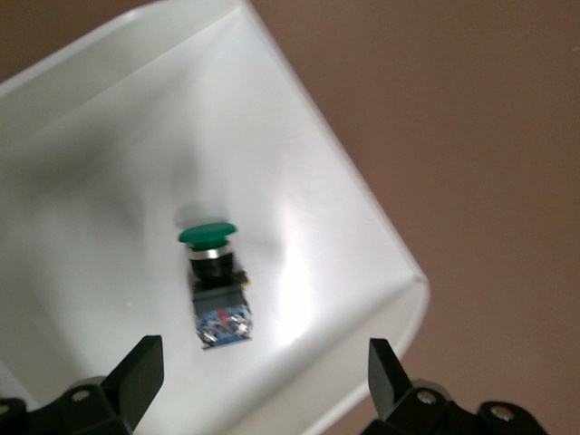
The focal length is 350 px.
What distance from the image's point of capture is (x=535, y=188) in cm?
37.7

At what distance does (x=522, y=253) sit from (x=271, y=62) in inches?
13.07

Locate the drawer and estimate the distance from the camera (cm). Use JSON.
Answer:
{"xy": [381, 246], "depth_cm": 27.9}

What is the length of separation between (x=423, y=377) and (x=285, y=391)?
189 mm

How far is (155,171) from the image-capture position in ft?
0.80

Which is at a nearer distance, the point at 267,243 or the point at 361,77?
the point at 267,243

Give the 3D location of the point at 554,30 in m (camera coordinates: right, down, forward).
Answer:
(0.276, -0.199, 0.367)

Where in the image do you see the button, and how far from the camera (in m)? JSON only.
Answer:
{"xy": [215, 282], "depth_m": 0.244}

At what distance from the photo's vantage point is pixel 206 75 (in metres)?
0.25

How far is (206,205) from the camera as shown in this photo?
0.828 ft

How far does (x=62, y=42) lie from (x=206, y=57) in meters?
0.13

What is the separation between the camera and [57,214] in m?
0.24

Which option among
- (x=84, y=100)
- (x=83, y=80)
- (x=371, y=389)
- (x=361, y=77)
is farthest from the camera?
(x=361, y=77)

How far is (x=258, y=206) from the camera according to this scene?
259 millimetres

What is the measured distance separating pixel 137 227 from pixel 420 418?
0.21m

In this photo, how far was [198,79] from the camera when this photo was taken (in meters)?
0.25

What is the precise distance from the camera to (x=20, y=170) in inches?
9.10

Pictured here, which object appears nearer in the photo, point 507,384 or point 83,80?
point 83,80

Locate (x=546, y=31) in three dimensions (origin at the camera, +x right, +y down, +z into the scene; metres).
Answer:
(0.267, -0.197, 0.365)
